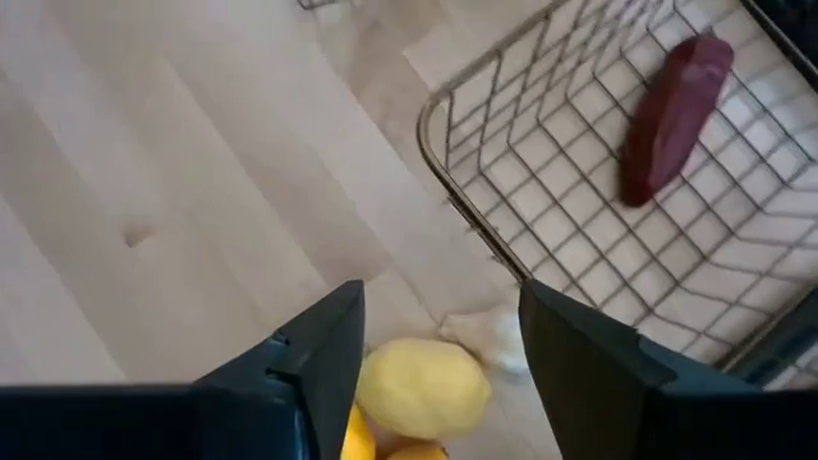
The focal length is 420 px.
With y measured upward from the image's bottom edge, is the y of the glossy dark red elongated pepper at (678, 106) greater than the y of the yellow lemon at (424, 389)? yes
To push the yellow lemon away from the glossy dark red elongated pepper at (678, 106), which side of the yellow lemon does my hand go on, right or left, from the camera's view? right
Reading the image line by line, starting at the top like a page of text, which of the yellow lemon or the glossy dark red elongated pepper at (678, 106) comes earlier? the glossy dark red elongated pepper
Suppose the glossy dark red elongated pepper at (678, 106) slid a tiny bit right within the picture. Would its on-screen distance from the yellow lemon grow? yes
